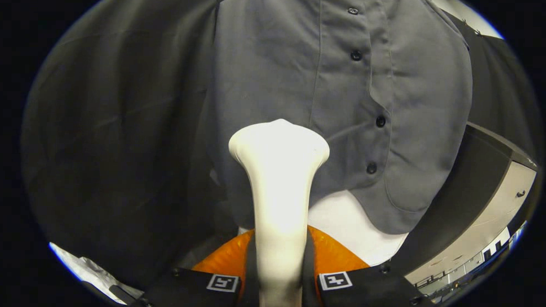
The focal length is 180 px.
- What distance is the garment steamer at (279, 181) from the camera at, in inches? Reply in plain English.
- The distance between the lens and the garment steamer at (279, 181) is 4.9 inches.
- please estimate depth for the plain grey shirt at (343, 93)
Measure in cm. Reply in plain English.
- The camera sees the plain grey shirt at (343, 93) at a depth of 20.6 centimeters.
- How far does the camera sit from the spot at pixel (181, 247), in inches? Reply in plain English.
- From where the picture was taken, the spot at pixel (181, 247) is about 29.8 inches away.
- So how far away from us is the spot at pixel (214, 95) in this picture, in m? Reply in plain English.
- The spot at pixel (214, 95) has a depth from the camera of 0.219 meters.
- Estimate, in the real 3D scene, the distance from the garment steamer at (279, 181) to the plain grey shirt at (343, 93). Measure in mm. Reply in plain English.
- The distance of the garment steamer at (279, 181) from the plain grey shirt at (343, 93) is about 160 millimeters.
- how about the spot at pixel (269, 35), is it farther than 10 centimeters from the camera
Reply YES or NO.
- YES
